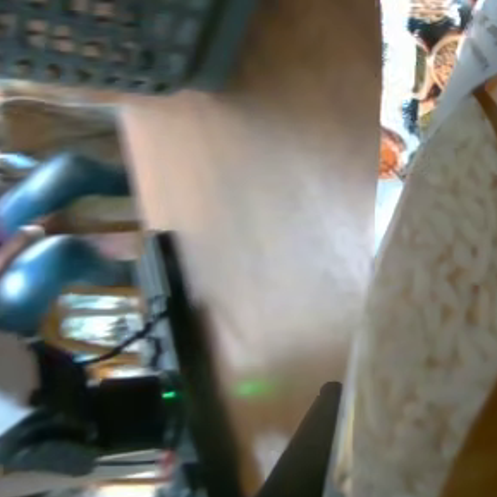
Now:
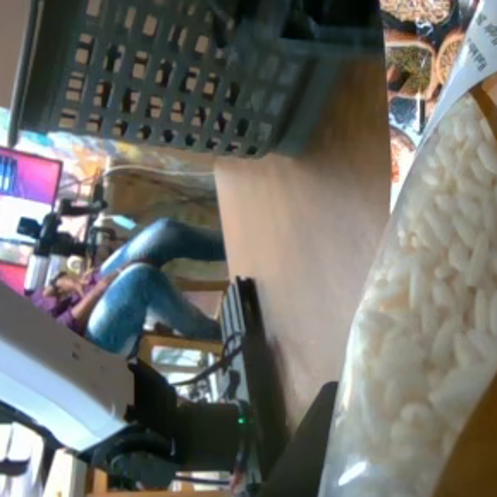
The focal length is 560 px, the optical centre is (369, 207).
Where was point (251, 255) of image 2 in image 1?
[171, 206]
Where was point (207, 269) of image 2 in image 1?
[118, 207]
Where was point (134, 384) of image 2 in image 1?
[39, 365]
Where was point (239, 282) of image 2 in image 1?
[159, 236]
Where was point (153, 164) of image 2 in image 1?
[47, 95]
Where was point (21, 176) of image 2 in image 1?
out of view
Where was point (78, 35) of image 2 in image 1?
out of view
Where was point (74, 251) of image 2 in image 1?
out of view
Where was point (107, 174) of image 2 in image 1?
out of view
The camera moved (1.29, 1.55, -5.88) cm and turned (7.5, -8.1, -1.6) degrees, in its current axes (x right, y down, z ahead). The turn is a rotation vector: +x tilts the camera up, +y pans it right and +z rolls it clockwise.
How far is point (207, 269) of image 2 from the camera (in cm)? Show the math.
In image 1: (118, 207)
Lens distortion: small
Without the rotation = (118, 207) rotated by (-7.5, 8.1, 1.6) degrees = (206, 273)
Parallax in y = 273 - 269 = 4 px, too small to triangulate
Depth by eye ≈ 200.9 cm
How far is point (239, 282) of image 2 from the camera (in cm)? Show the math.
In image 1: (159, 236)
Lens distortion: small
Without the rotation = (159, 236) rotated by (-7.5, 8.1, 1.6) degrees = (241, 303)
Parallax in y = 303 - 282 = 21 px
Pixels from centre = 303 - 207 = 96 px
Depth = (focal length · move down - pixels from centre · move ahead) / parallax = (560 · 1.55 - 96 · (-5.88)) / 21 = (868 - (-564.48)) / 21 = 1432.48 / 21 = 68.2 cm
